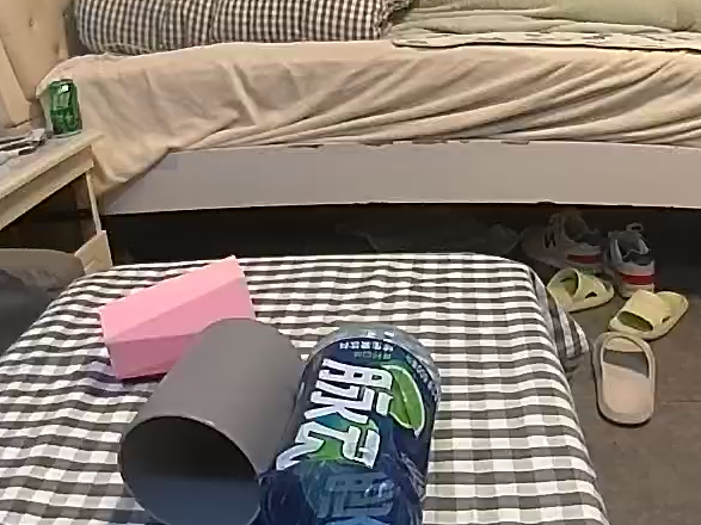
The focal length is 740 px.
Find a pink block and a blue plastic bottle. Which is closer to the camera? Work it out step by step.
Pink block: pixel (151, 323), depth ≈ 43.7 cm
Blue plastic bottle: pixel (343, 490), depth ≈ 29.0 cm
Compare the depths: 29.0 < 43.7
Closer to the camera: blue plastic bottle
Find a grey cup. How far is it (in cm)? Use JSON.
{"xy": [197, 454], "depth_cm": 36.4}
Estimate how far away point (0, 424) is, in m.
0.42
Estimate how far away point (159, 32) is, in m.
1.56
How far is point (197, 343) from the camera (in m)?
0.37
